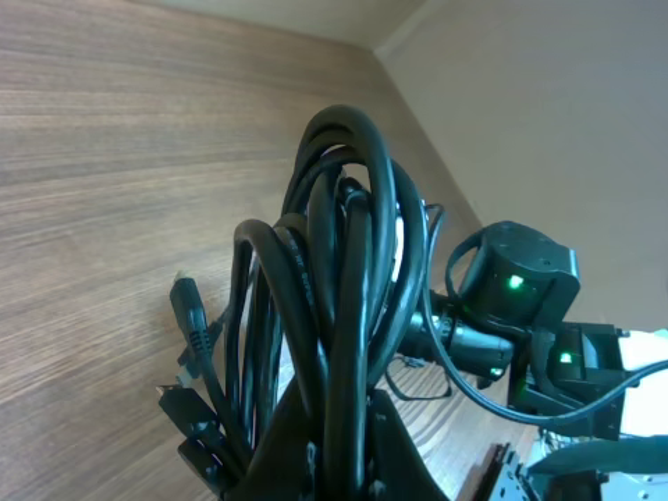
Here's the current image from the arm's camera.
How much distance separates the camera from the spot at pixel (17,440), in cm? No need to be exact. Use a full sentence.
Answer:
The distance between the lens and the spot at pixel (17,440) is 28 cm.
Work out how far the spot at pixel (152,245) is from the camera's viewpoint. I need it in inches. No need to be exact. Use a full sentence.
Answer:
The camera sees the spot at pixel (152,245) at a depth of 16 in.
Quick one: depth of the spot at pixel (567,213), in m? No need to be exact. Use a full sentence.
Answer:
From the viewpoint of this photo, the spot at pixel (567,213) is 0.88 m away.
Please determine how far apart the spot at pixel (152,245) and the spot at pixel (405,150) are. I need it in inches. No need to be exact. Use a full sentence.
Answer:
A string stretched from the spot at pixel (152,245) to the spot at pixel (405,150) would measure 23 in.
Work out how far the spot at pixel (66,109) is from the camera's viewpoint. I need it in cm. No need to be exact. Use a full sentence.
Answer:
From where the picture was taken, the spot at pixel (66,109) is about 42 cm away.
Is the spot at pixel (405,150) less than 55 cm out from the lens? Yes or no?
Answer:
No.
